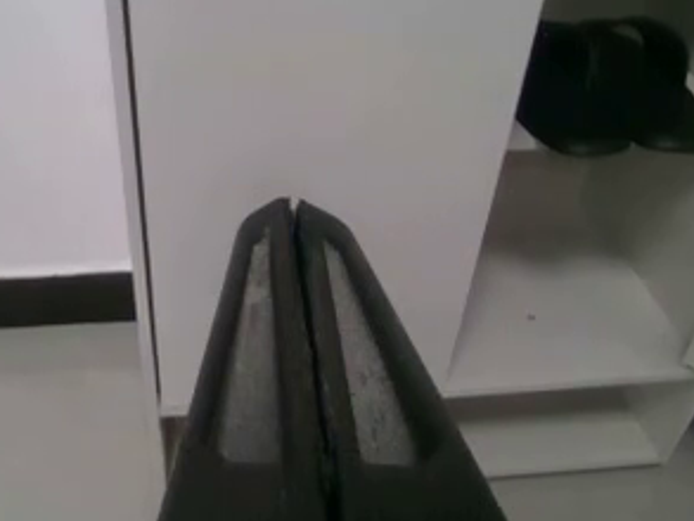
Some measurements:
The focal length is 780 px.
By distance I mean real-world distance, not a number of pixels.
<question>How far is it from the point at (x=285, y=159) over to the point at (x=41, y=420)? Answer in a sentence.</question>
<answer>The estimated distance from the point at (x=41, y=420) to the point at (x=285, y=159) is 481 millimetres.</answer>
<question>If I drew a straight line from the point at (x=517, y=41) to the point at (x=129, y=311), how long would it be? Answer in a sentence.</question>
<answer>The distance separating the point at (x=517, y=41) and the point at (x=129, y=311) is roughly 592 millimetres.</answer>
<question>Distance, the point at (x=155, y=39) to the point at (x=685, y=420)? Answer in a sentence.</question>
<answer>The direct distance between the point at (x=155, y=39) and the point at (x=685, y=420) works out to 673 millimetres.</answer>
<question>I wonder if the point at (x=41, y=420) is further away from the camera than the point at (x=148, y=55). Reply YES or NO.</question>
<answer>YES.</answer>
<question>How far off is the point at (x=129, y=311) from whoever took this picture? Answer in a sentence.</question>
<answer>The distance between the lens and the point at (x=129, y=311) is 935 millimetres.</answer>
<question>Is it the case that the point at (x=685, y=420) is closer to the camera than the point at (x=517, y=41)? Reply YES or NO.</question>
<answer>NO.</answer>
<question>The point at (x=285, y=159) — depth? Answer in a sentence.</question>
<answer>From the viewpoint of this photo, the point at (x=285, y=159) is 548 millimetres away.</answer>
